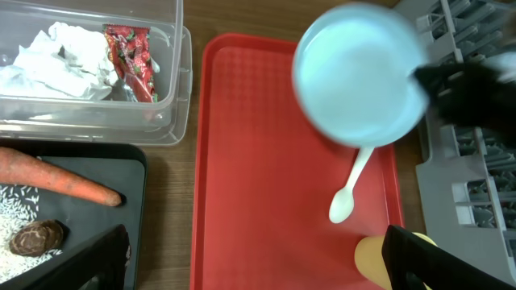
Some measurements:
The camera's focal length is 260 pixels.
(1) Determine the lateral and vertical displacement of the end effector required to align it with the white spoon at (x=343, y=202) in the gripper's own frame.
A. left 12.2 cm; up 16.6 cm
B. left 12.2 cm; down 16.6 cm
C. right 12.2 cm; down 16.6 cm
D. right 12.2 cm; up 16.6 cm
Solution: C
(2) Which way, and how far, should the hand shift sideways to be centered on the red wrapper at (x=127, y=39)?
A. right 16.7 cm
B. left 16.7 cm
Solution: B
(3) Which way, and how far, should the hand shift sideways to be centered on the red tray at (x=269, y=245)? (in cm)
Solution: right 1.5 cm
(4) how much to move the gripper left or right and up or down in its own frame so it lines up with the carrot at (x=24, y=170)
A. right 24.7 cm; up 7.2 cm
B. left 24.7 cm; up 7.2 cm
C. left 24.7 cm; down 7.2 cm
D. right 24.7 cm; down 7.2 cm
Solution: C
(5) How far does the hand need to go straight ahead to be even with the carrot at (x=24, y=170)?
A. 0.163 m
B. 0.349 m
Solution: A
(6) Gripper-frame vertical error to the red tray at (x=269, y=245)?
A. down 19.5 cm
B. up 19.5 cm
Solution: A
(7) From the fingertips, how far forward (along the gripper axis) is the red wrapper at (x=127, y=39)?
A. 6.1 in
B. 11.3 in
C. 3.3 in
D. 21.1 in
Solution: B
